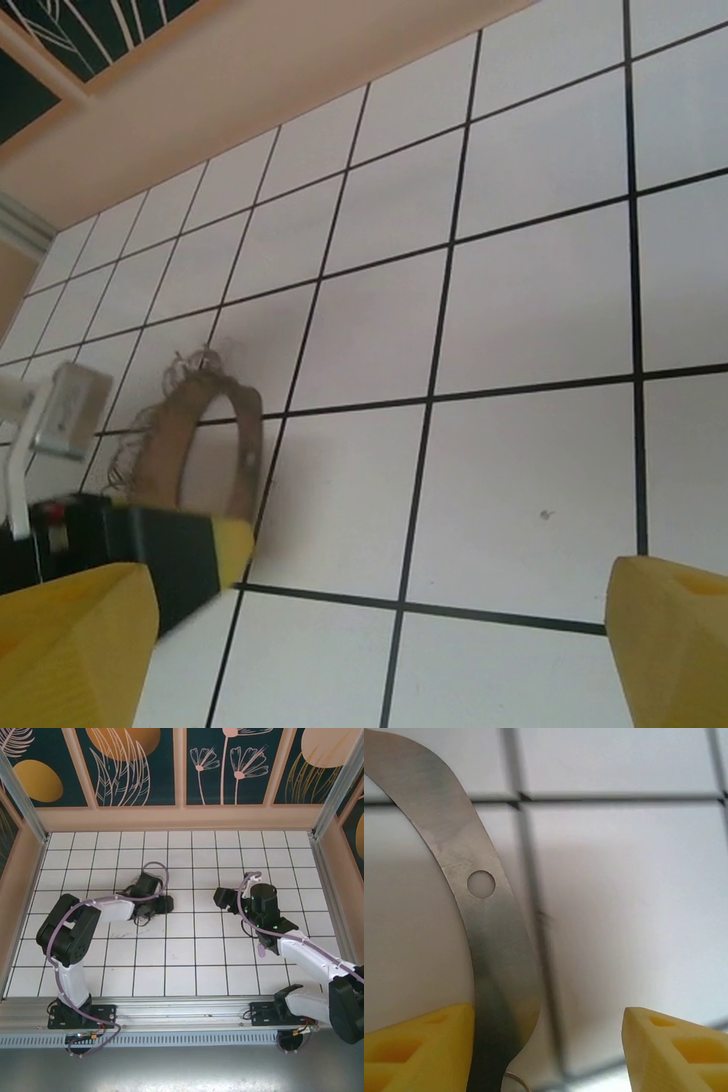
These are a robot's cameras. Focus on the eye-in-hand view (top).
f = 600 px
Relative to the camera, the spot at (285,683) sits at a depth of 27 centimetres.
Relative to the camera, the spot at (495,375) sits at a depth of 29 centimetres.
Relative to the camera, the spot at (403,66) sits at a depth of 48 centimetres.
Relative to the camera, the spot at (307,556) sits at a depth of 30 centimetres.
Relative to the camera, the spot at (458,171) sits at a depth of 38 centimetres.
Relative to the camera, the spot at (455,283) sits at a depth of 33 centimetres.
